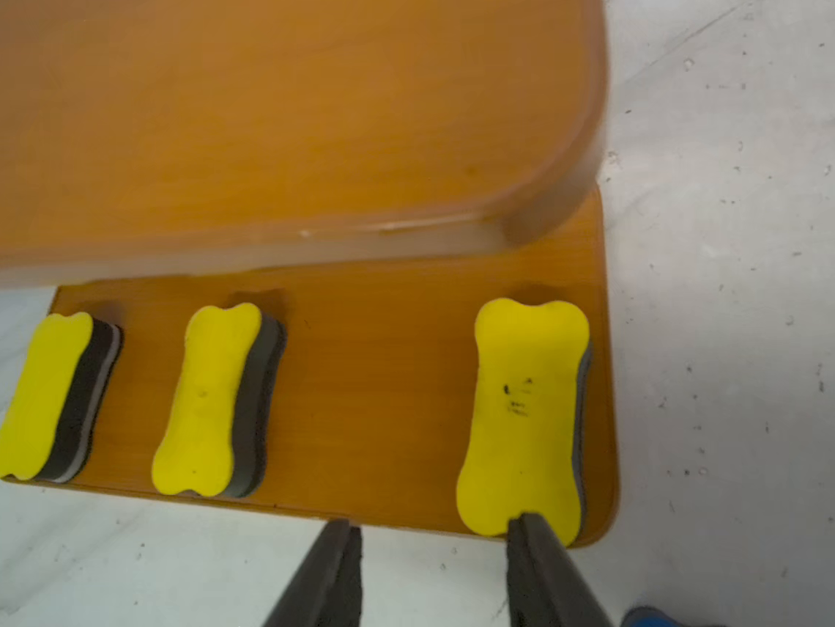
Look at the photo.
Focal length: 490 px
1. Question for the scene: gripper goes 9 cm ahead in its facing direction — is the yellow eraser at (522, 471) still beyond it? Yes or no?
No
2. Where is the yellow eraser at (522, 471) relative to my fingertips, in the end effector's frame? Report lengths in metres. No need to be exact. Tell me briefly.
It's 0.03 m right, 0.03 m down and 0.05 m forward.
